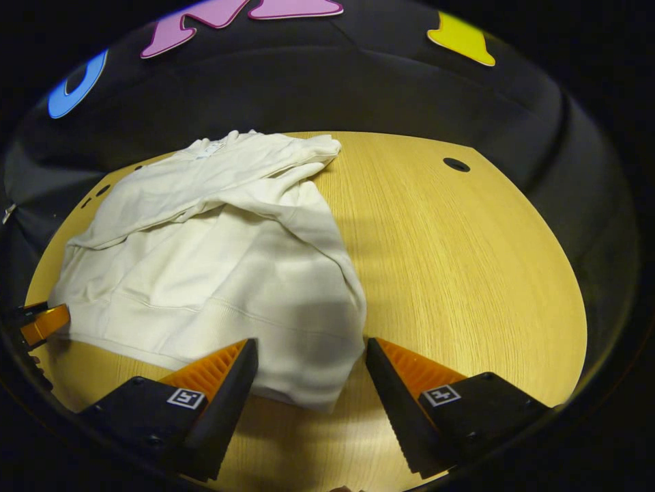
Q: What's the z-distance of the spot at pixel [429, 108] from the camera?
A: roughly 35.2 cm
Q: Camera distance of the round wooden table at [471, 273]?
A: roughly 19.8 cm
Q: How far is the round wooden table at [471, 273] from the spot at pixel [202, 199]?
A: roughly 30.0 cm
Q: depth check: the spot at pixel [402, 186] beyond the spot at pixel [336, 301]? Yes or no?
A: yes
